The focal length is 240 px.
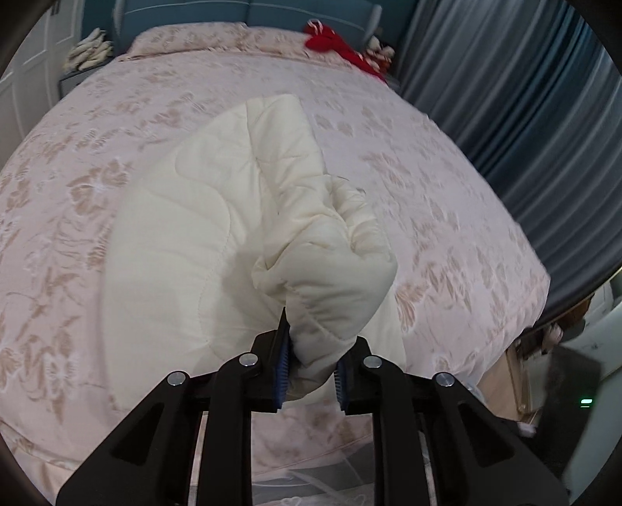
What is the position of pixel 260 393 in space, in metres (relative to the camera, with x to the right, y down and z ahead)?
(-0.015, 0.042, 0.061)

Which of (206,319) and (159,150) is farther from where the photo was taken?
(159,150)

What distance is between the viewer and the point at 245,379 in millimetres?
66

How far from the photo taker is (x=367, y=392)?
0.207 feet

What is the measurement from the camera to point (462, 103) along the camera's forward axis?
1153 millimetres

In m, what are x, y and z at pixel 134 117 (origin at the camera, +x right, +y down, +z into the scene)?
(-0.436, -0.334, 0.399)

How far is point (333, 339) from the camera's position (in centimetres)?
8.1

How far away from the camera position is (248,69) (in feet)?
2.427

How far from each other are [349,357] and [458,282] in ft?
1.259

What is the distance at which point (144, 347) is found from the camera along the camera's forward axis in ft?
0.539

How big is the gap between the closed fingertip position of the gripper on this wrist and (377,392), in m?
0.072

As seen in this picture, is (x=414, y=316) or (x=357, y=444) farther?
(x=414, y=316)

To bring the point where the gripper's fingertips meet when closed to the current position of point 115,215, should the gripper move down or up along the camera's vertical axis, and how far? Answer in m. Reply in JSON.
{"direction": "up", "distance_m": 0.090}

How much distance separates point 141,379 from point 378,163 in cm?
58.0

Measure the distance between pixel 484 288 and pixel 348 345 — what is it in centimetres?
45.9

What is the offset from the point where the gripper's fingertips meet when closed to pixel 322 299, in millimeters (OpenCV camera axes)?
(4, -19, -50)

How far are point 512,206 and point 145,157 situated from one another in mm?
1610

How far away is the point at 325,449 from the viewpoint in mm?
193

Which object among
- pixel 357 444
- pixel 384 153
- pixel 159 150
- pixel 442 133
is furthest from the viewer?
pixel 442 133

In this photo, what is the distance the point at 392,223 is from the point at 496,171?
1237 mm

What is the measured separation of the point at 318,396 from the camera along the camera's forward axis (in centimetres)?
21.9

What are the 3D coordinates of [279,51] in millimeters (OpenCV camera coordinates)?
(-181, -1146, 995)

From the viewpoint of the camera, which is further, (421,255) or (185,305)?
(421,255)

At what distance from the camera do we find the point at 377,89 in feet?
3.427

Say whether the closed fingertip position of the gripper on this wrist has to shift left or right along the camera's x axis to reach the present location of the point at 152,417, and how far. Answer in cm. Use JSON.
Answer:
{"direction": "left", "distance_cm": 4.3}

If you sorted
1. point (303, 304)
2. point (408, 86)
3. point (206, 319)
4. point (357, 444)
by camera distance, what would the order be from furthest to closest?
point (408, 86) > point (357, 444) > point (206, 319) > point (303, 304)

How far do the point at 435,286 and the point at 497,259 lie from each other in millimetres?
297
